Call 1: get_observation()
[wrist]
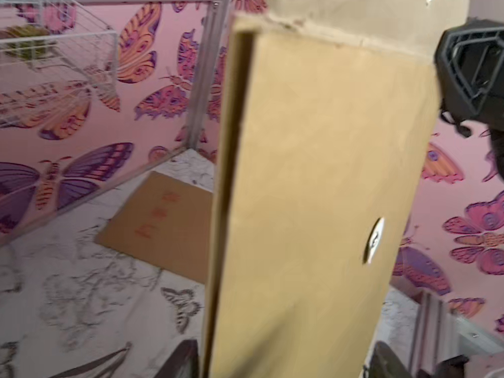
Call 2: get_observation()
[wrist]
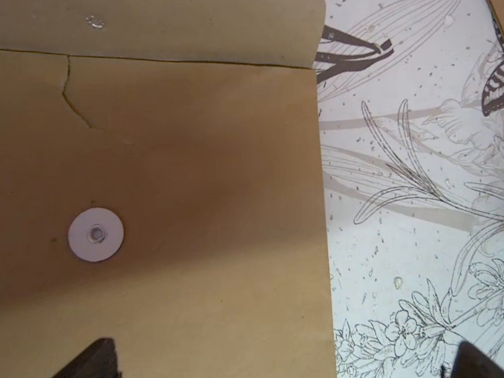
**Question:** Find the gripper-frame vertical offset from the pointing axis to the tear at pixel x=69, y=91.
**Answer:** 1.7 in up in the wrist view.

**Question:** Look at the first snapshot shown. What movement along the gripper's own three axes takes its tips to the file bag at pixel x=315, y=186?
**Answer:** Travel 0.3 in to the right, 1.8 in up and 0.5 in forward.

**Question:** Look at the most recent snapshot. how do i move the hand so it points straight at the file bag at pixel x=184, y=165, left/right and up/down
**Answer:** Move 2.1 in to the left and 0.3 in up.

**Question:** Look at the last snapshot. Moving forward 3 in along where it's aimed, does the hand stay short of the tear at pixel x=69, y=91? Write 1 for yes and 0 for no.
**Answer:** 1

